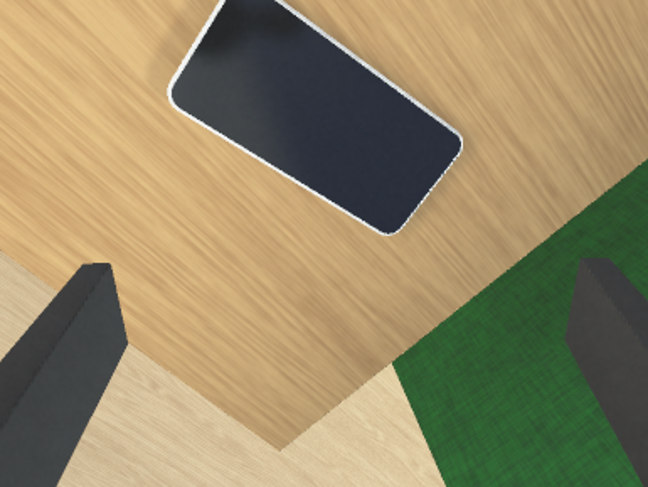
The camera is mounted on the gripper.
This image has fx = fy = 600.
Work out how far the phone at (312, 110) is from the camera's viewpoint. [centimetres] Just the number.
32.3

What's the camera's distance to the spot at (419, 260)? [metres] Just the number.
0.387

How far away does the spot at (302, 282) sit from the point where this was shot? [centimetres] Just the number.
37.9

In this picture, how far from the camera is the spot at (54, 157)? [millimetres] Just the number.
319

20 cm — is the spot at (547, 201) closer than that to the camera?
no

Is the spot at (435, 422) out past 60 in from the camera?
no

